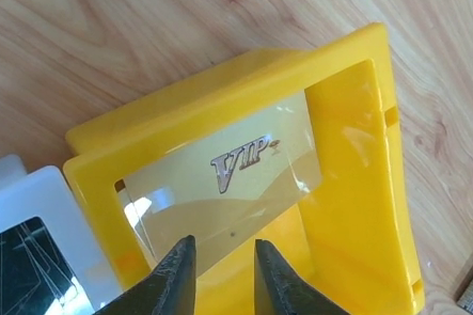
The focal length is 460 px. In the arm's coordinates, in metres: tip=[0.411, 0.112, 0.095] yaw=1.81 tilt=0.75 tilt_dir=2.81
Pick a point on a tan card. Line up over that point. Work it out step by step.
Tan card: at (209, 193)
Going straight down, the gripper lands at: (176, 212)
Error right in the picture ≈ 0.014 m
Error up in the picture ≈ 0.006 m
Picture right, in the arm's axes = (cos(yaw), sin(yaw)) = (cos(1.81), sin(1.81)) = (-0.237, 0.972)
Picture up, in the arm's axes = (-sin(yaw), cos(yaw)) = (-0.972, -0.237)
Move = error right · picture right + error up · picture up = 0.014 · (-0.237, 0.972) + 0.006 · (-0.972, -0.237) = (-0.009, 0.012) m
Goal = tip + move = (0.411, 0.112) + (-0.009, 0.012) = (0.402, 0.124) m
Distance to move = √((-0.009)² + 0.012²) = 0.015 m
Lined up to begin with (within 0.02 m)? 0.015 < 0.02, so yes
